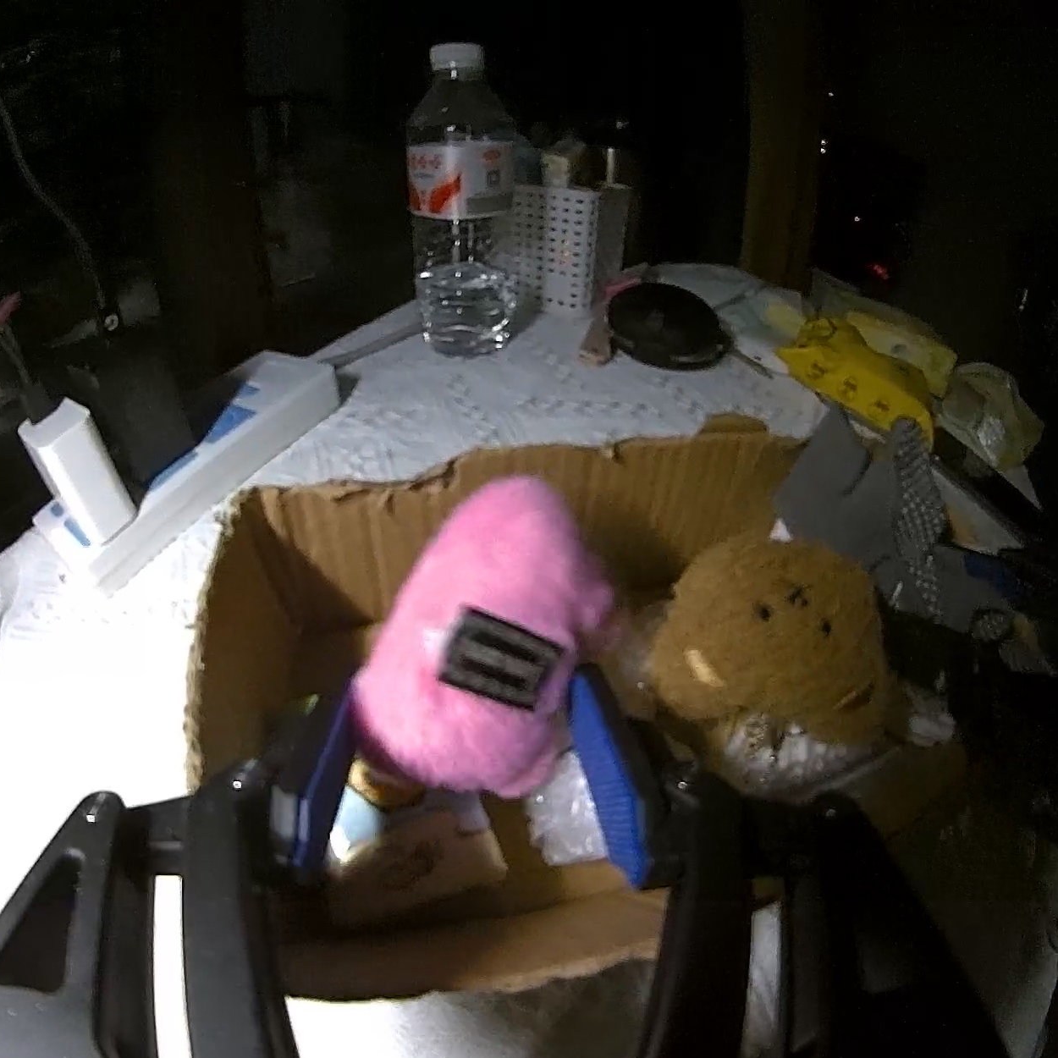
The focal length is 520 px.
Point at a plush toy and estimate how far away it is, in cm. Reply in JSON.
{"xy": [491, 643], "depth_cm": 10.4}
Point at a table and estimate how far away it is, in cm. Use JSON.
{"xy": [68, 677], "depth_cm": 16.9}
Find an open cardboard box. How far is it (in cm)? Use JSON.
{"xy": [296, 575], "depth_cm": 16.2}
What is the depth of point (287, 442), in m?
0.275
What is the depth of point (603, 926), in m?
0.082
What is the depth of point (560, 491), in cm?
16.2
